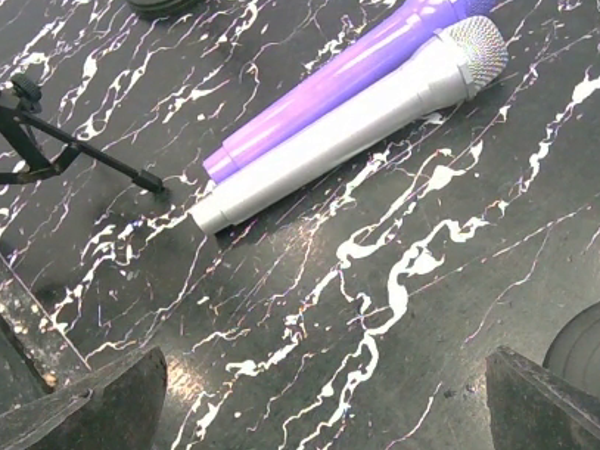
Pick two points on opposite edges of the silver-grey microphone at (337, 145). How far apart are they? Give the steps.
Physical size ≈ 22.8 cm
Opposite edges: (213, 232), (499, 34)
Apparent size = √((499 - 213)² + (232 - 34)²) = 348 px
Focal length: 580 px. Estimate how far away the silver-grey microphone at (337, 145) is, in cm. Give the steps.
Distance from the camera = focal length · physical size / apparent size = 580 · 22.8 / 348 = 38.0 cm
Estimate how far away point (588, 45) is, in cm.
38.3
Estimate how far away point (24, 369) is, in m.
0.434
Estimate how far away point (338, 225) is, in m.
0.390
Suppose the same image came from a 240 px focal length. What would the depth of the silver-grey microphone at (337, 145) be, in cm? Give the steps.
Distance from the camera = focal length · physical size / apparent size = 240 · 22.8 / 348 = 15.7 cm
